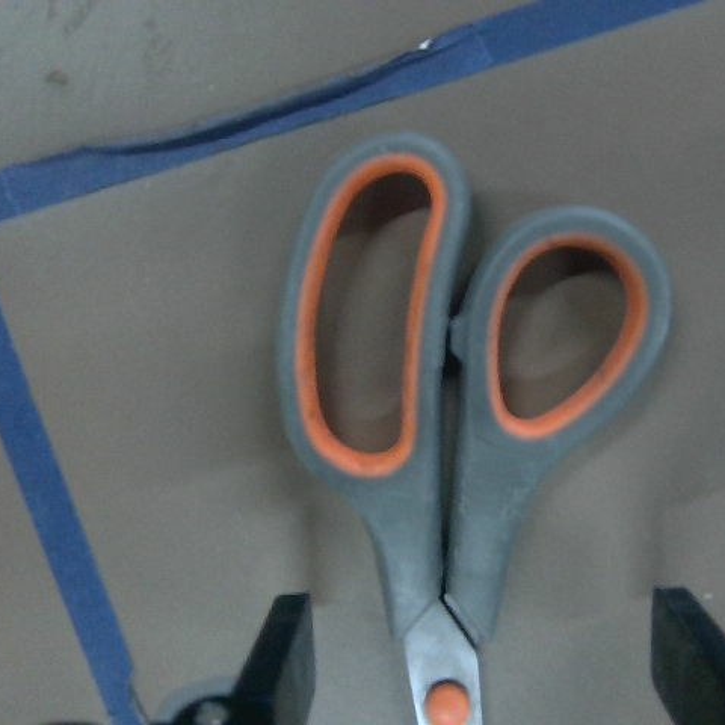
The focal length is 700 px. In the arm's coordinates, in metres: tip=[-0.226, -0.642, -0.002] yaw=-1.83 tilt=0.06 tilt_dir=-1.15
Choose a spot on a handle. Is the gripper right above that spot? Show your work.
Handle: pixel (391, 487)
Spot straight below the gripper: (479, 617)
Error right in the picture ≈ -0.018 m
Error up in the picture ≈ 0.034 m
Picture right, in the arm's axes = (cos(yaw), sin(yaw)) = (cos(-1.83), sin(-1.83)) = (-0.256, -0.967)
Picture up, in the arm's axes = (-sin(yaw), cos(yaw)) = (0.967, -0.256)
Move = error right * picture right + error up * picture up = -0.018 * (-0.256, -0.967) + 0.034 * (0.967, -0.256) = (0.037, 0.009) m
Goal = tip + move = (-0.226, -0.642) + (0.037, 0.009) = (-0.189, -0.633) m
Length of the move = sqrt(0.037^2 + 0.009^2) = 0.038 m
Lined up (within 0.02 m)? 0.038 >= 0.02, so no
